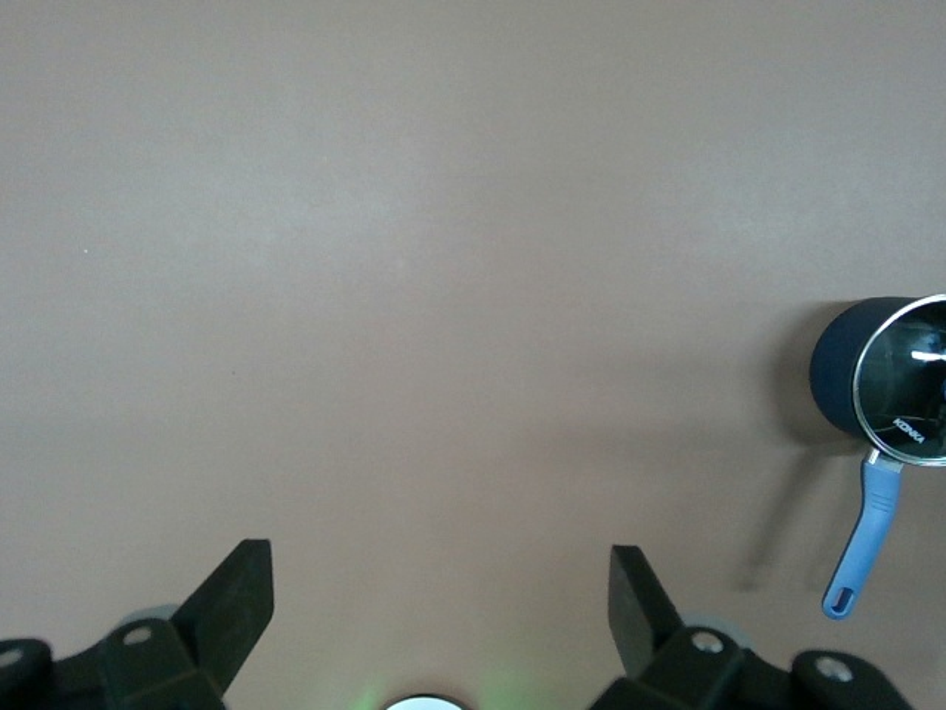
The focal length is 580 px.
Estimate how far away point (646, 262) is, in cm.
62.4
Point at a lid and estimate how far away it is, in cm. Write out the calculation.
Position in the image: (902, 369)
Edges: (900, 311), (900, 459)
Size in the image = 459 - 311 = 148 px
Real size ~ 15.5 cm
Distance from the camera = focal length * real size / size in the image = 580 * 15.5 / 148 = 60.7 cm
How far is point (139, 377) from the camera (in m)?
0.648
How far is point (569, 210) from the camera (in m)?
0.616
